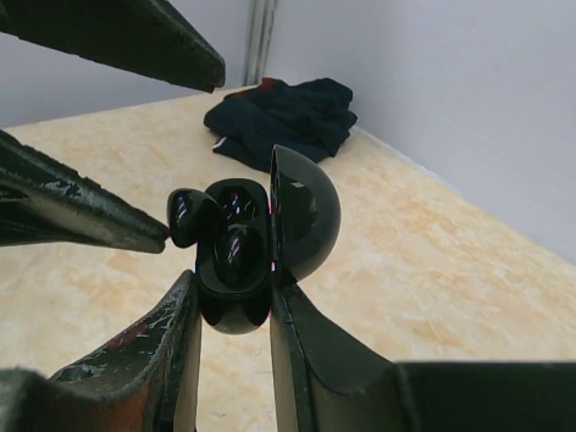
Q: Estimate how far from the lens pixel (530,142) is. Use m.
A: ~0.610 m
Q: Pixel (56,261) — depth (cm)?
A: ~45.4 cm
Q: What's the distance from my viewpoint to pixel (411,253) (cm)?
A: ~56.6 cm
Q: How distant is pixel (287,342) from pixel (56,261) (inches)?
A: ~16.6 in
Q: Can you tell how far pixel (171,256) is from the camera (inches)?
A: ~19.3 in
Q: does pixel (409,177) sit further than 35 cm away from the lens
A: yes
